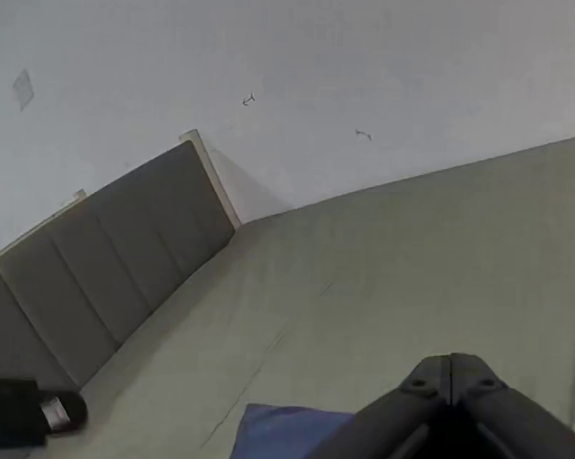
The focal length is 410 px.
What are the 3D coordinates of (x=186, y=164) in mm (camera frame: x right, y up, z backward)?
(-355, 213, -1412)

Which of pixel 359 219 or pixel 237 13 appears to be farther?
pixel 237 13

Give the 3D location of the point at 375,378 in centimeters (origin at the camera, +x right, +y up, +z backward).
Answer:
(10.4, -19.7, -51.4)

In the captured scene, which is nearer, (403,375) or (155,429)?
(403,375)

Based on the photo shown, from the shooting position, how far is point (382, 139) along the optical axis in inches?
46.29

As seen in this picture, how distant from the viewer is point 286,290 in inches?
34.64

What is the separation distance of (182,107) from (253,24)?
0.432 metres

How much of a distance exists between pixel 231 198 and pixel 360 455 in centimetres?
152.2

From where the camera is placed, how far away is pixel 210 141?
1.487 meters

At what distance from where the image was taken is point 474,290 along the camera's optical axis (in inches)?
22.11

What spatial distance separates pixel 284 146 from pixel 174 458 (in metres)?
1.006

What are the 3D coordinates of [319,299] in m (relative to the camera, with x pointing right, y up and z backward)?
(0.057, -0.133, -0.779)

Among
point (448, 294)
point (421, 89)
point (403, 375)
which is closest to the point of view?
point (403, 375)

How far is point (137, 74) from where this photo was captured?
1.511m

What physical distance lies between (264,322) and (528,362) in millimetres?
514

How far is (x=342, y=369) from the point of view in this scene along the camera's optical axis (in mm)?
564

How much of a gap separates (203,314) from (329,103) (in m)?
0.697

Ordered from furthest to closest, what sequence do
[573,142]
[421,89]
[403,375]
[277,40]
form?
[277,40] → [421,89] → [573,142] → [403,375]

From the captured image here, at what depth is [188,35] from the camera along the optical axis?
52.12 inches

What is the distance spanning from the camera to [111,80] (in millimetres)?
1600

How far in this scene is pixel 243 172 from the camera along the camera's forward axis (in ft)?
4.860

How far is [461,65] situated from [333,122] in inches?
16.81

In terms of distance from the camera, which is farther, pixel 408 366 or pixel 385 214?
pixel 385 214
